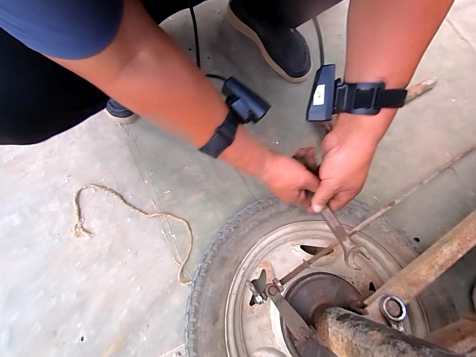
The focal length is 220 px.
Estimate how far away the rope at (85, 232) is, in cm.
46.7
